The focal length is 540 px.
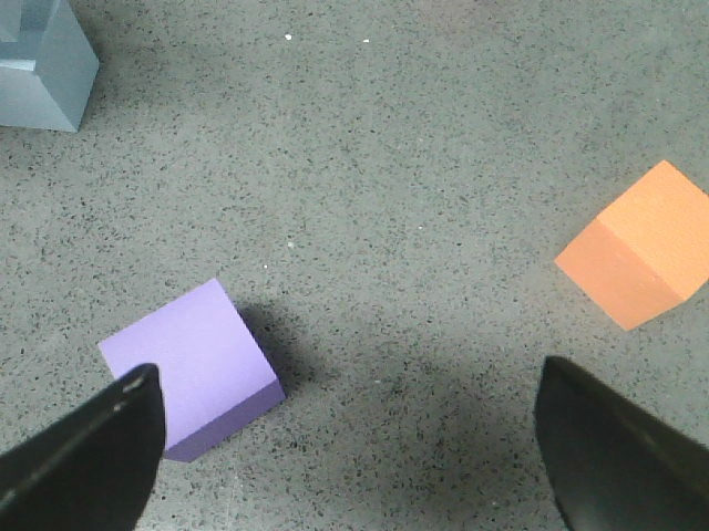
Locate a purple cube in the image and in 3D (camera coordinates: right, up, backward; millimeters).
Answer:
(194,366), at (-72, -52, -251)

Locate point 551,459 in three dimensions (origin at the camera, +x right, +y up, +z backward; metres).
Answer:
(0.040, -0.042, -0.110)

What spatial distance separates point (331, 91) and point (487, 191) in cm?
13.2

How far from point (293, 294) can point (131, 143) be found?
153mm

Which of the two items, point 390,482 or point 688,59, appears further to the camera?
point 688,59

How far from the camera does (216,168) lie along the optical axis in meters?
0.360

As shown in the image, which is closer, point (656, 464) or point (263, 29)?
point (656, 464)

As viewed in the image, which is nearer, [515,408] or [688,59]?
[515,408]

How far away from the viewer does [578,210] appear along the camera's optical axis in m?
0.362

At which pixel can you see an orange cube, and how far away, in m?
[643, 245], 0.287 m

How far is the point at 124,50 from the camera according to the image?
1.296ft

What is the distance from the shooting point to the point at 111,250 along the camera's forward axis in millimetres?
334

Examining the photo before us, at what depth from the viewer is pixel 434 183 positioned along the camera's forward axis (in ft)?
1.198

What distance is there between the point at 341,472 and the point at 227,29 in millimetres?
318

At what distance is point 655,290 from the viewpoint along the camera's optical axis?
28.9cm

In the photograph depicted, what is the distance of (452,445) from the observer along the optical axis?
30.0 centimetres

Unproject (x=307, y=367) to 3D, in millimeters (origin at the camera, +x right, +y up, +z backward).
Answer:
(-25, -66, -312)

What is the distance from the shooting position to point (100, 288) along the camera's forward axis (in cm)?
32.4

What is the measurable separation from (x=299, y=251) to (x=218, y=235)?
0.170 ft
